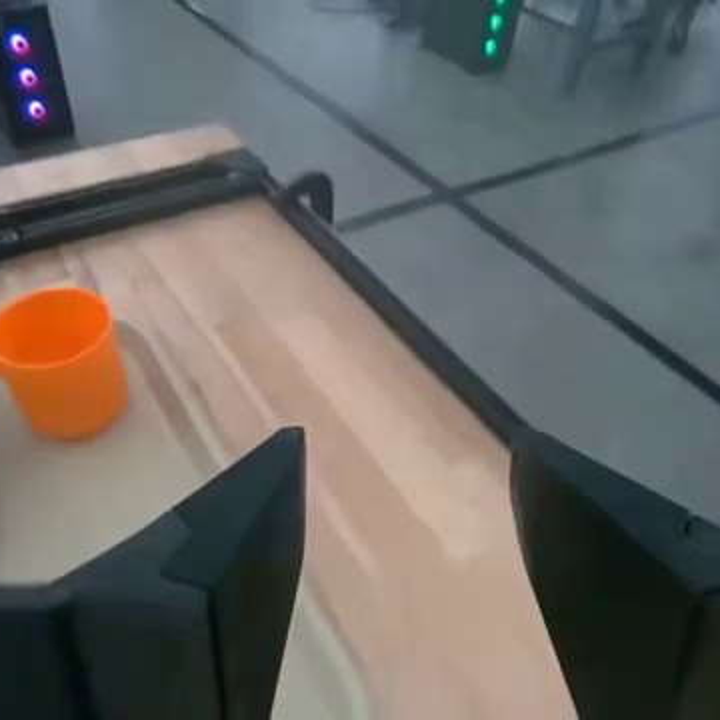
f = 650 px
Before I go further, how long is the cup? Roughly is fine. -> approximately 5 inches
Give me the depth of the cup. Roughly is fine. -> approximately 20 inches
